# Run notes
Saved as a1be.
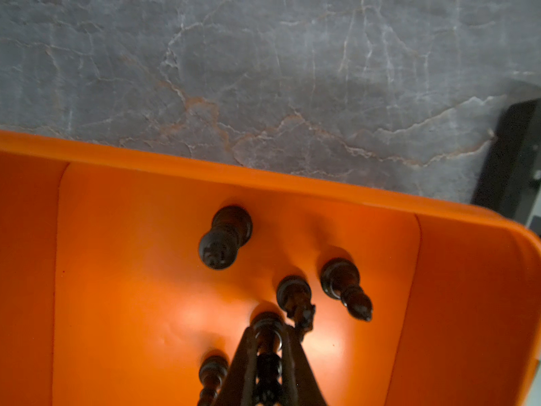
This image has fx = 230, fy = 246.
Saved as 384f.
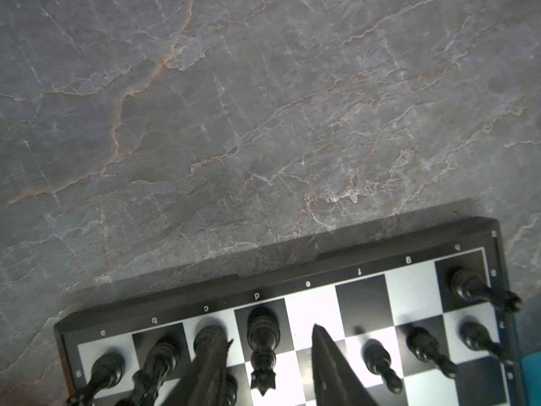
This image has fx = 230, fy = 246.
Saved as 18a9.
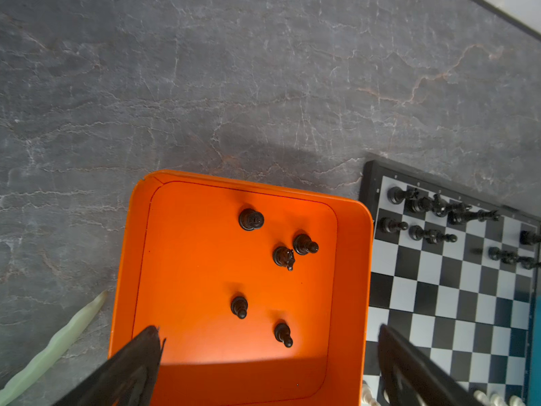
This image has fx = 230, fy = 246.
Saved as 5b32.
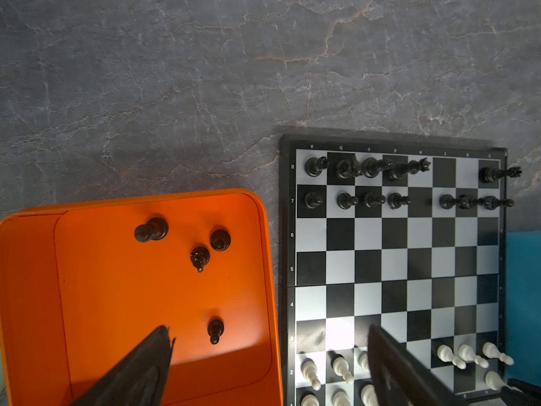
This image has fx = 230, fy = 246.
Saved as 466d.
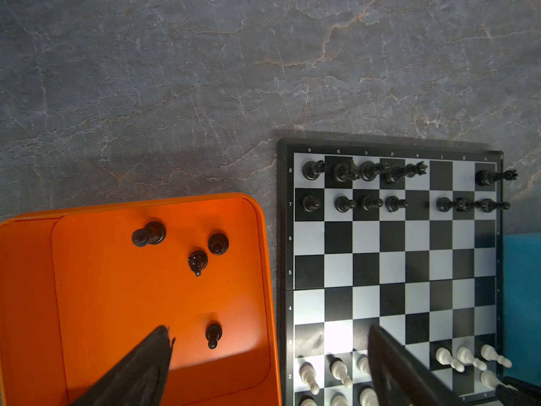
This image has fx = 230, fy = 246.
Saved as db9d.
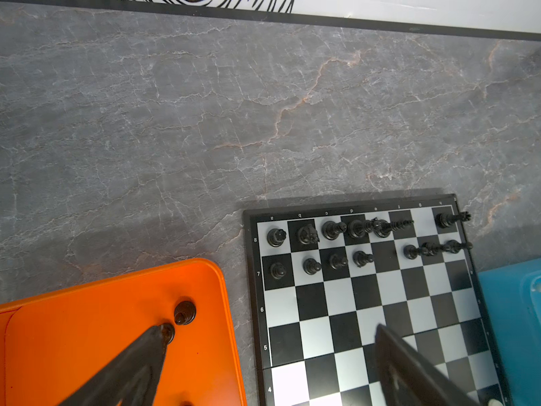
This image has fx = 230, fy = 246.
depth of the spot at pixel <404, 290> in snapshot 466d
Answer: The depth at the spot at pixel <404, 290> in snapshot 466d is 24.9 cm.
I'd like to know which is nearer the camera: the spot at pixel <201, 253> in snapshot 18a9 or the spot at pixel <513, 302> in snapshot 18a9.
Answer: Measured from the camera, the closer of the spot at pixel <201, 253> in snapshot 18a9 and the spot at pixel <513, 302> in snapshot 18a9 is the spot at pixel <201, 253> in snapshot 18a9.
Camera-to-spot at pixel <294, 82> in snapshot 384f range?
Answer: The spot at pixel <294, 82> in snapshot 384f is at a depth of 15.2 cm.
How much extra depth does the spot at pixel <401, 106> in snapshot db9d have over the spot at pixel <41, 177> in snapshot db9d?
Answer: Subtracting the depth of the spot at pixel <41, 177> in snapshot db9d from that of the spot at pixel <401, 106> in snapshot db9d gives 11.2 cm.
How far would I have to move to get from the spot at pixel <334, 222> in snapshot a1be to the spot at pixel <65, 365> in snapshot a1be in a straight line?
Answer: The straight-line distance between the spot at pixel <334, 222> in snapshot a1be and the spot at pixel <65, 365> in snapshot a1be is 15.9 cm.
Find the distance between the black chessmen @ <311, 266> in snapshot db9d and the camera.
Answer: From where the picture was taken, the black chessmen @ <311, 266> in snapshot db9d is about 23.4 cm away.
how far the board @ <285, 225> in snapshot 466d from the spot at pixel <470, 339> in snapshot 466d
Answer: Taking depth into account, the board @ <285, 225> in snapshot 466d and the spot at pixel <470, 339> in snapshot 466d are 25.9 cm apart.
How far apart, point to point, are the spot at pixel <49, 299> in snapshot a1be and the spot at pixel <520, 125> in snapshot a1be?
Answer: The straight-line distance between the spot at pixel <49, 299> in snapshot a1be and the spot at pixel <520, 125> in snapshot a1be is 24.0 cm.
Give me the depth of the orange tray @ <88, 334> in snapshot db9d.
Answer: The depth at the orange tray @ <88, 334> in snapshot db9d is 20.0 cm.
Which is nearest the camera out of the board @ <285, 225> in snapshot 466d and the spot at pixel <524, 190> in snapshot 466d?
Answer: Comparing the board @ <285, 225> in snapshot 466d with the spot at pixel <524, 190> in snapshot 466d, the nearer to the camera is the board @ <285, 225> in snapshot 466d.
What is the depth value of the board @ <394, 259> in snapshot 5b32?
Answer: Looking through the camera, the board @ <394, 259> in snapshot 5b32 is about 24.6 cm away.
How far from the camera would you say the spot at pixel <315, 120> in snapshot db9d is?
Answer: The spot at pixel <315, 120> in snapshot db9d is at a depth of 30.1 cm.
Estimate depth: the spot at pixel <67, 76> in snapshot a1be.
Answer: The spot at pixel <67, 76> in snapshot a1be appears at a camera distance of 10.8 cm.
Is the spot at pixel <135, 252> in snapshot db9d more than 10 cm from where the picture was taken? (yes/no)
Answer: Yes.
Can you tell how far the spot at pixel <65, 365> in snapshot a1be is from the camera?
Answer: The distance from the camera to the spot at pixel <65, 365> in snapshot a1be is 12.0 cm.
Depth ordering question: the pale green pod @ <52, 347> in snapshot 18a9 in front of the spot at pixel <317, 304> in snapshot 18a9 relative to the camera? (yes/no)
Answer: Yes.
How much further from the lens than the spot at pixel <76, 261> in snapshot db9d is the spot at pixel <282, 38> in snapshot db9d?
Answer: The spot at pixel <282, 38> in snapshot db9d is more remote from the camera than the spot at pixel <76, 261> in snapshot db9d by 10.8 cm.
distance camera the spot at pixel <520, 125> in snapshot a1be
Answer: From where the picture was taken, the spot at pixel <520, 125> in snapshot a1be is about 10.6 cm away.
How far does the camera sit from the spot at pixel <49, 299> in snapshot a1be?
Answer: Relative to the camera, the spot at pixel <49, 299> in snapshot a1be sits at a depth of 11.3 cm.
